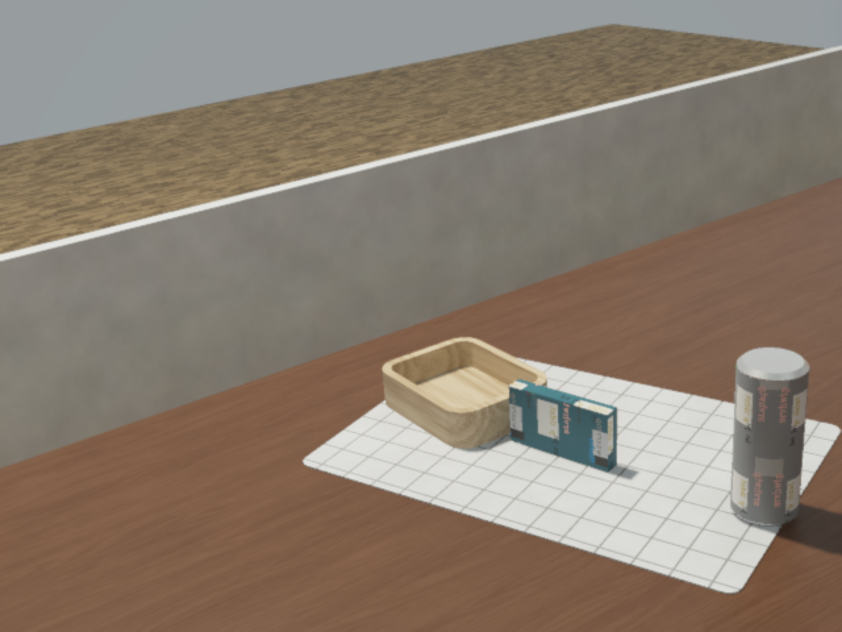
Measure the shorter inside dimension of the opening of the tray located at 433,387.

3.9 inches.

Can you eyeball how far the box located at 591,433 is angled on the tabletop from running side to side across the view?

40°.

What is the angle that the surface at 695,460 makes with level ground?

0°.

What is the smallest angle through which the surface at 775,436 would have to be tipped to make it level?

90°.

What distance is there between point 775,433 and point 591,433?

6.8 inches.

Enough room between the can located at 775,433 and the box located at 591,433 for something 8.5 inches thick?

No.

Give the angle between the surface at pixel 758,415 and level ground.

90°.

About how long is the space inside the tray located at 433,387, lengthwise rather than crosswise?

4.9 inches.

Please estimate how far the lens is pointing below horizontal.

23°.

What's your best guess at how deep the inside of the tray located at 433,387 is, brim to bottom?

1.1 inches.

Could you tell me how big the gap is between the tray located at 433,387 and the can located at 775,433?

8.3 inches.

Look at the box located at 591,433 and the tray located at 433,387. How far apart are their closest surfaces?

0.3 inches.

